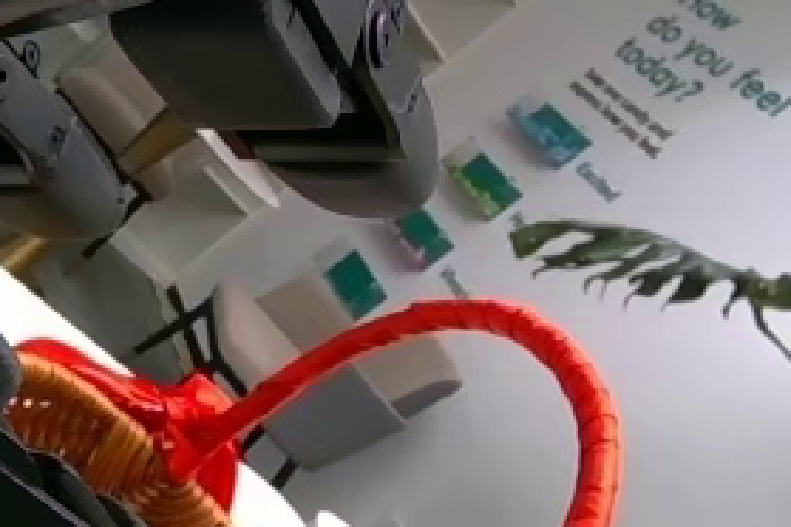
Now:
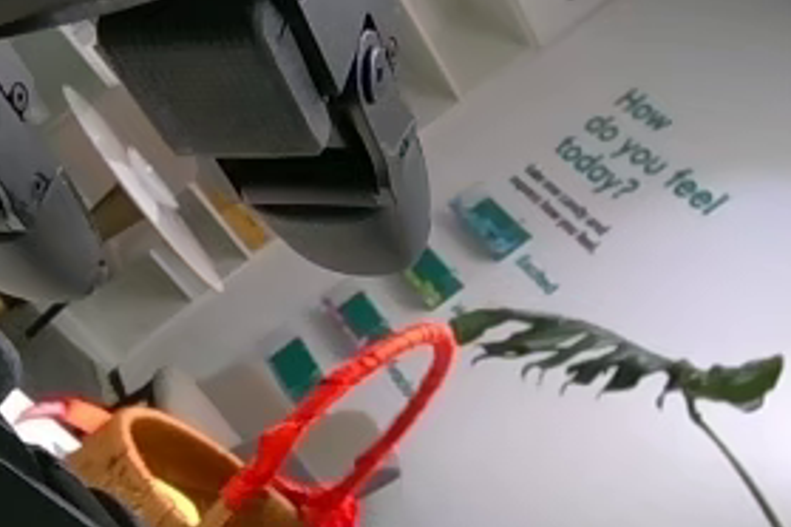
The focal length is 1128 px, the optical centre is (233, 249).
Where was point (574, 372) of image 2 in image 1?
[637, 283]
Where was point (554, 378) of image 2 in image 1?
[617, 289]
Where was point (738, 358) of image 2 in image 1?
out of view
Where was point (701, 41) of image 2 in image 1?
out of view
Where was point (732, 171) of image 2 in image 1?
out of view
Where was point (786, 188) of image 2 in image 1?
out of view
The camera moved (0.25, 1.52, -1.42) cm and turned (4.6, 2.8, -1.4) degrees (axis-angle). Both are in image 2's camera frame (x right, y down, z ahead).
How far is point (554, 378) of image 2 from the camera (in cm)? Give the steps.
Same point in image 1: (617, 289)
Lens distortion: small
With the camera's turn undone = (617, 289) rotated by (-4.6, -2.8, 1.4) degrees = (556, 387)
Disparity in y = 387 - 378 = 9 px, too small to triangulate
Estimated depth ≈ 308.1 cm
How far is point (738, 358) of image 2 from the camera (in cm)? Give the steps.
Same point in image 1: out of view, so can't triangulate
Estimated depth ≈ 284.2 cm
